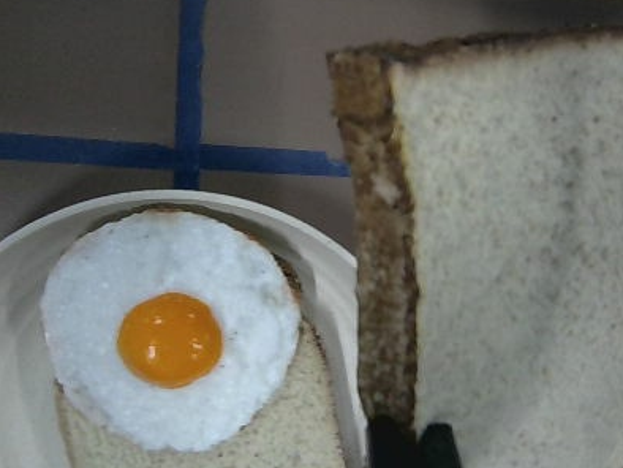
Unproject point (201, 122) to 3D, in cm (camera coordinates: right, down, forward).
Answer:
(-4.3, -4.3, 28.8)

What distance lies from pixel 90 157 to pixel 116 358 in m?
0.08

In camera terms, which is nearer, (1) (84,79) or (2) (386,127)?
(2) (386,127)

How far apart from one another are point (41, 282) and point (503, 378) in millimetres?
192

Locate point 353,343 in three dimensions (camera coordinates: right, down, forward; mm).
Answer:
(17, 45, 303)

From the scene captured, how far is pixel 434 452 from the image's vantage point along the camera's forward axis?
143 millimetres

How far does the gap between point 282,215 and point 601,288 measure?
124mm

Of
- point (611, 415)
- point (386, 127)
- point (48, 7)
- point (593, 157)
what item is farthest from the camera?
point (48, 7)

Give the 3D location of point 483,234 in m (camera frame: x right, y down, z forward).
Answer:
(0.035, 0.000, 0.148)

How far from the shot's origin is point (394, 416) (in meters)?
0.15

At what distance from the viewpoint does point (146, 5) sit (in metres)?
0.28

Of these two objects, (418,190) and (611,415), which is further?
(611,415)

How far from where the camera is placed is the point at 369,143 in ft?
0.45

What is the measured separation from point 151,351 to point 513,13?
0.19 m

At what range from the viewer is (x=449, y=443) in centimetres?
14.7

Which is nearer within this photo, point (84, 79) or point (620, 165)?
point (620, 165)

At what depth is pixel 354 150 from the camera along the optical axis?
140 millimetres

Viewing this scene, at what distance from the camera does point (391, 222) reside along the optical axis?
5.46 inches

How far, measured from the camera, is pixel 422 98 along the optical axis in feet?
0.44

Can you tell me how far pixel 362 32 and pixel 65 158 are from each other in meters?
0.12

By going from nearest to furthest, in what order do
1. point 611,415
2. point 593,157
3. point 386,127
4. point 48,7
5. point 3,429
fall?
point 386,127 < point 593,157 < point 611,415 < point 48,7 < point 3,429

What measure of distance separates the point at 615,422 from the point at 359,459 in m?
0.14

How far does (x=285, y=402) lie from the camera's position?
29.0 centimetres
